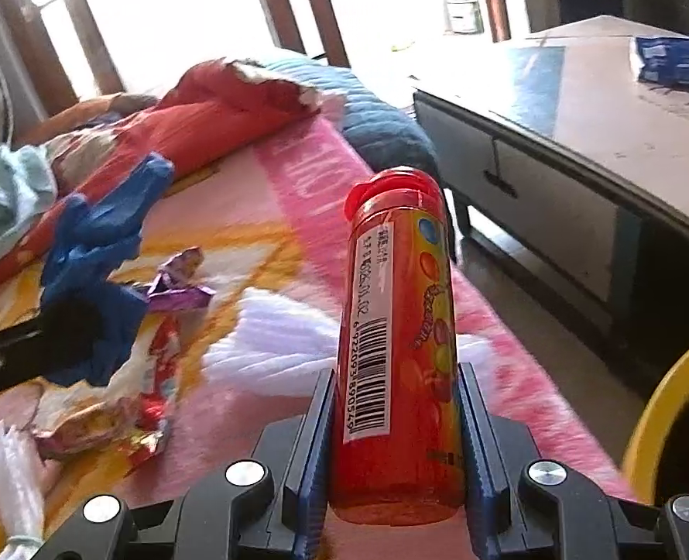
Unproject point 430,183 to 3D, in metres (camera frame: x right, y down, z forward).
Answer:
(0.024, -0.028, 0.135)

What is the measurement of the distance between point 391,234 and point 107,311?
0.327 ft

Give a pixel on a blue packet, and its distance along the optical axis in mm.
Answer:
[673, 59], 652 mm

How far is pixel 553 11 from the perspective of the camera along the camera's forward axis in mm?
1438

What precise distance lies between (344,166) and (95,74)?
1.41 meters

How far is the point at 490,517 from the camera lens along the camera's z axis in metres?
0.07

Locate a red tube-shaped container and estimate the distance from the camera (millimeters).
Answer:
[398, 337], 100 millimeters

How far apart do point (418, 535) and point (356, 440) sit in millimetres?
118

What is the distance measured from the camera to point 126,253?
150 millimetres

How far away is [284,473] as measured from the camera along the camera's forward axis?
0.274 ft

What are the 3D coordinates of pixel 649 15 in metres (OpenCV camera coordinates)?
(1.276, -1.137, 1.498)

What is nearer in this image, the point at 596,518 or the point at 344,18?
the point at 596,518

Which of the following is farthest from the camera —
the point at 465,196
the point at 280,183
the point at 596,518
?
the point at 465,196

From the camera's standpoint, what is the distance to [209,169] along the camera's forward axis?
20.69 inches

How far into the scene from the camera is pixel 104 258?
0.474 ft

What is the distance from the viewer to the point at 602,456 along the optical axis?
181 millimetres

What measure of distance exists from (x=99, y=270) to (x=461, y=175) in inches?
36.69

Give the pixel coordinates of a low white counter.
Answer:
[661, 167]

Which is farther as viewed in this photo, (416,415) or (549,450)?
(549,450)

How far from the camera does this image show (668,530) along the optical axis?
0.06 metres
